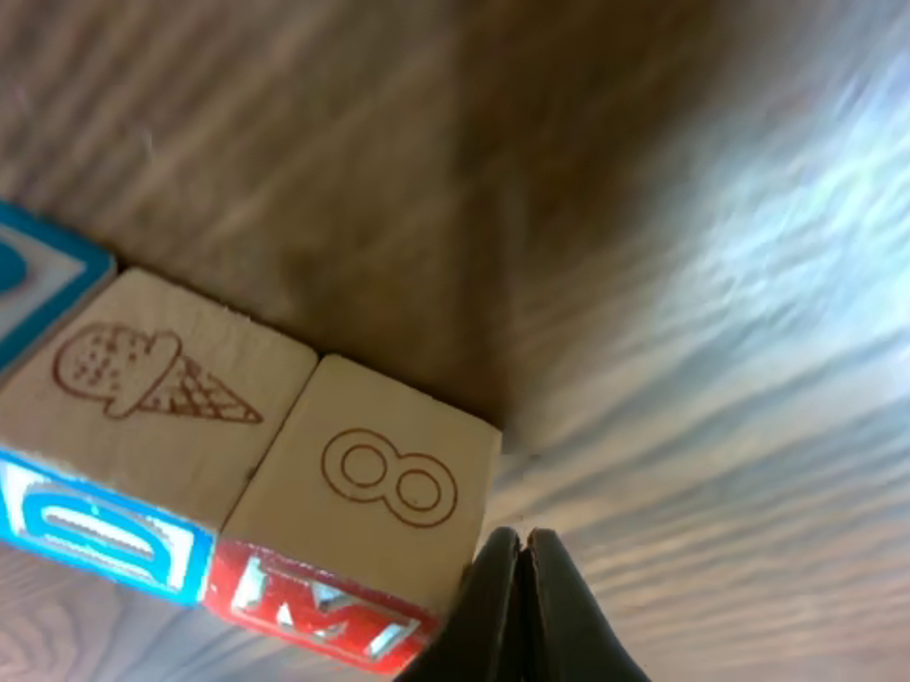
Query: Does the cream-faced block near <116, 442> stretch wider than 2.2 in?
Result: Nope
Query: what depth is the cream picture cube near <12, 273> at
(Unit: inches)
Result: 3.2 in
